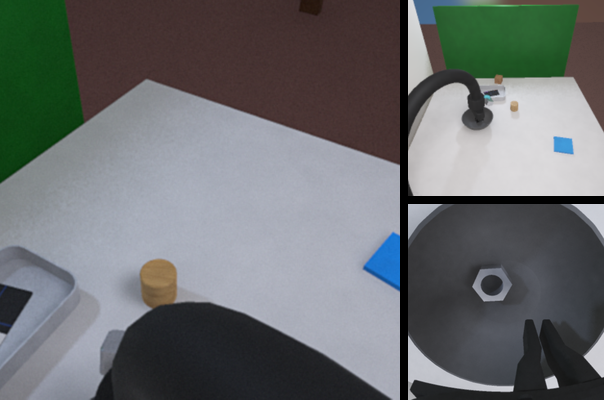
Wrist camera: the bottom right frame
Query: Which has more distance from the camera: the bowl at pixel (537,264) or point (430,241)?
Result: The bowl at pixel (537,264)
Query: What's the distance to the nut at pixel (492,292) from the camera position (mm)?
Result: 109 mm
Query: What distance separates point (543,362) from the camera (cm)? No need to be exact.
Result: 12 cm
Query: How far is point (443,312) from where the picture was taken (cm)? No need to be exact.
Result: 11 cm
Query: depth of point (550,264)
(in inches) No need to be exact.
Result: 4 in
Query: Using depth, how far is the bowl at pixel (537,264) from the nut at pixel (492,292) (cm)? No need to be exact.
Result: 4 cm
